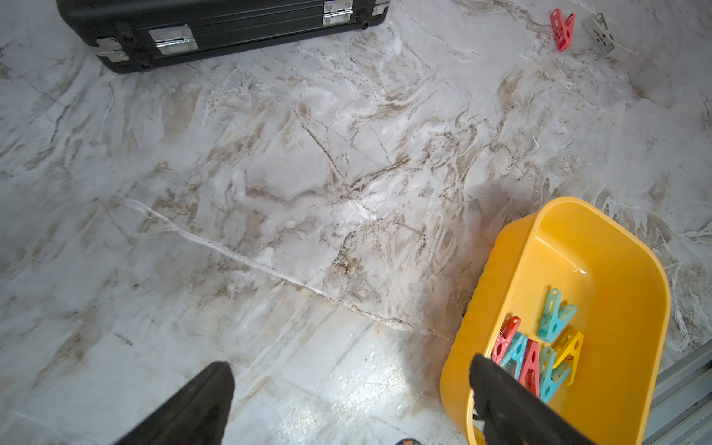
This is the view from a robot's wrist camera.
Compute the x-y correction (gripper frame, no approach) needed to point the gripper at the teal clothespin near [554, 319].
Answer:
22.5 cm right and 12.1 cm down
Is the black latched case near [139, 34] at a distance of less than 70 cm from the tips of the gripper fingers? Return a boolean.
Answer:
true
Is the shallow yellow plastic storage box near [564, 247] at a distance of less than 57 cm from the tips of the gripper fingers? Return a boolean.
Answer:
true
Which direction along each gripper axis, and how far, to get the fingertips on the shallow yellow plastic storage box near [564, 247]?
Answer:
25.4 cm right, 6.5 cm down and 19.5 cm forward
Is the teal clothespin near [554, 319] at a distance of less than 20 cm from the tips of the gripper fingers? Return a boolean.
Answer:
false
